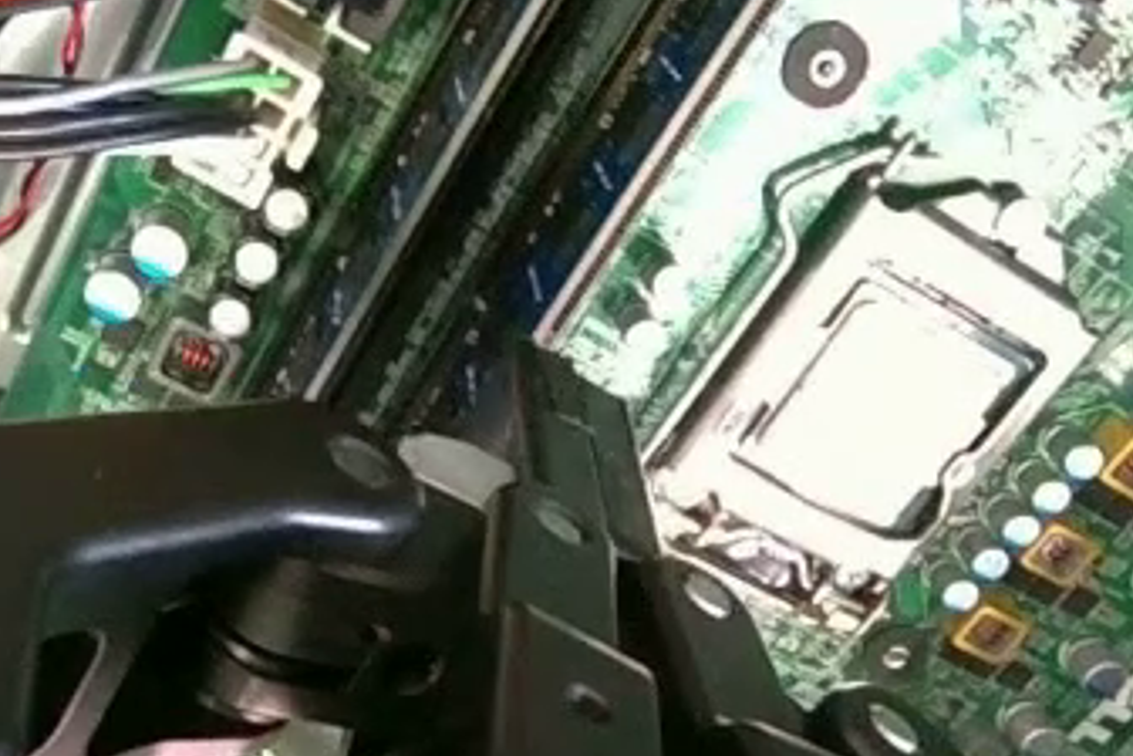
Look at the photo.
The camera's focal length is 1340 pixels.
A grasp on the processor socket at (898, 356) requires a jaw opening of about 5.5 cm.
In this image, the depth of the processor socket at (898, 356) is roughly 20.1 cm.
